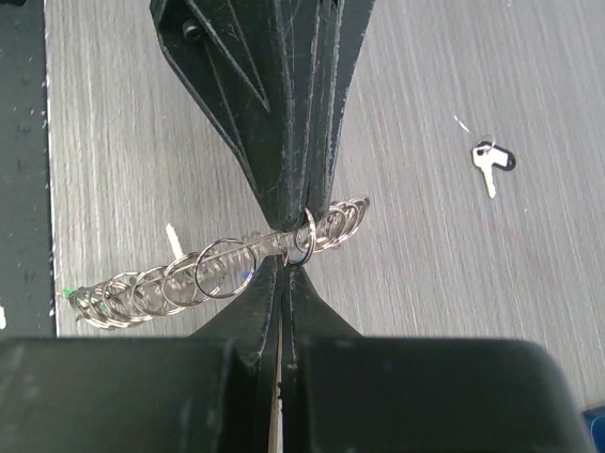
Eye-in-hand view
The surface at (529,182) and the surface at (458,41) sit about 167 millimeters from each other.
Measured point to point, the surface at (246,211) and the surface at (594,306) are 382 millimeters apart.
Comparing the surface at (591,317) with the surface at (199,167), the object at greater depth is the surface at (591,317).
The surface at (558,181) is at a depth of 458 millimeters.
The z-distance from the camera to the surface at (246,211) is 336 millimeters.
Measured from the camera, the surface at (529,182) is 444 millimeters away.
